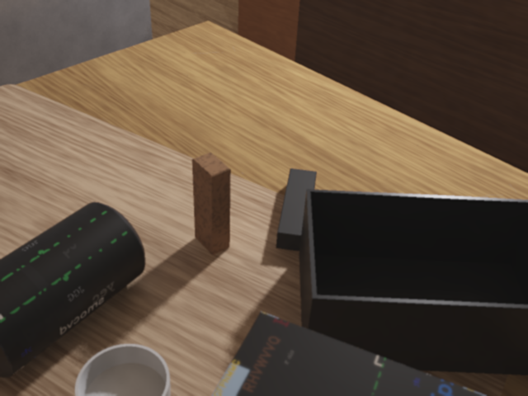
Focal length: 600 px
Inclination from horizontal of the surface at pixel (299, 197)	0°
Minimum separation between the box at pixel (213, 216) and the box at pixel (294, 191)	0.04 m
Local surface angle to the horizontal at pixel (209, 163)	0°
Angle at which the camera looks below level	39°
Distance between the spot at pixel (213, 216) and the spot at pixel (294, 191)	0.10 m
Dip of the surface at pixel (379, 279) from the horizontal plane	0°
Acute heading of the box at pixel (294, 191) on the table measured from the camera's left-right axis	81°
